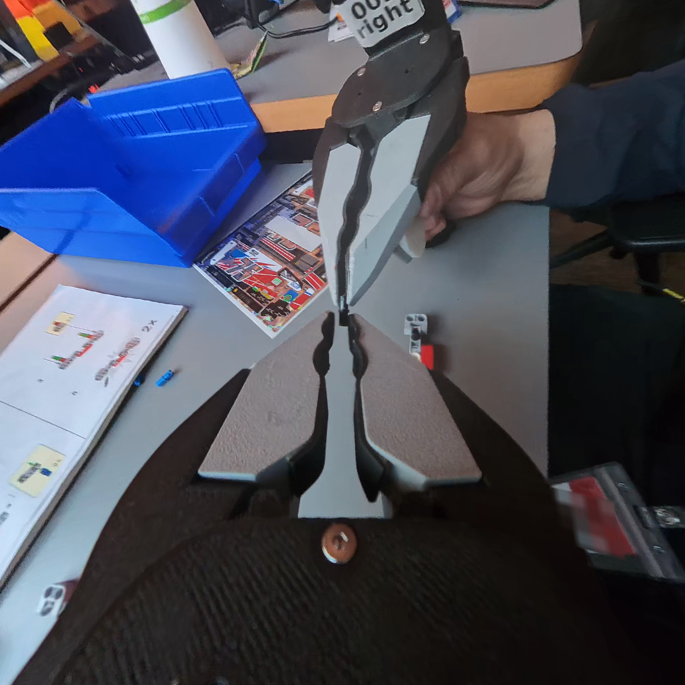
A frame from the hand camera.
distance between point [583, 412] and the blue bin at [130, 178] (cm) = 68.8
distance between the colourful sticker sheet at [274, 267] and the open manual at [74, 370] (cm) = 21.2
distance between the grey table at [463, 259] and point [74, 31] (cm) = 231.8
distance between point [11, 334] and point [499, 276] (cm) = 51.4
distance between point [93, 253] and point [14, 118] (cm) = 167.0
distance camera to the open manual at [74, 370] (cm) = 27.1
